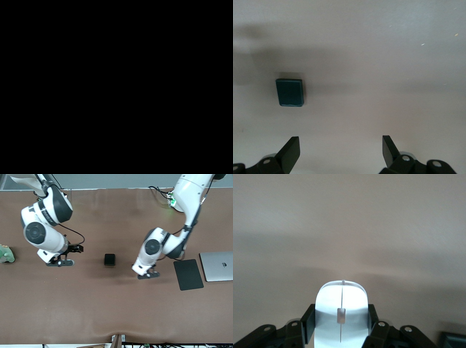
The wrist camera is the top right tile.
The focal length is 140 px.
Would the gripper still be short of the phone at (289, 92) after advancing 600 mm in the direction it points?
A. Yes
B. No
B

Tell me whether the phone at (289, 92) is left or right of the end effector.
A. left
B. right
A

